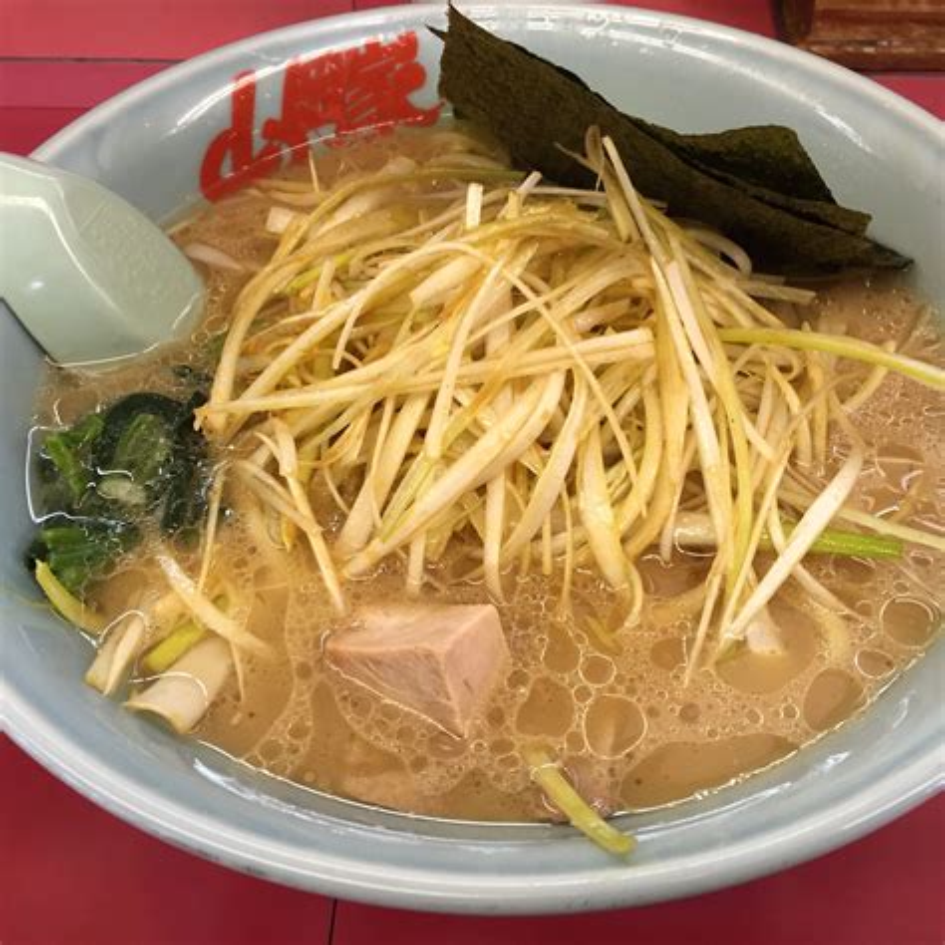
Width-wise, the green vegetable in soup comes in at 32 mm.
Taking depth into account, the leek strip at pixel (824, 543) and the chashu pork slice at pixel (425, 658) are 84 mm apart.
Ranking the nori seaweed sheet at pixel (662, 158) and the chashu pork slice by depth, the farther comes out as the nori seaweed sheet.
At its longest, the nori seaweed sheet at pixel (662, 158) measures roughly 110 mm.
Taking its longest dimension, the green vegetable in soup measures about 50 mm.
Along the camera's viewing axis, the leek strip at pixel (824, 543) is 332 mm out.
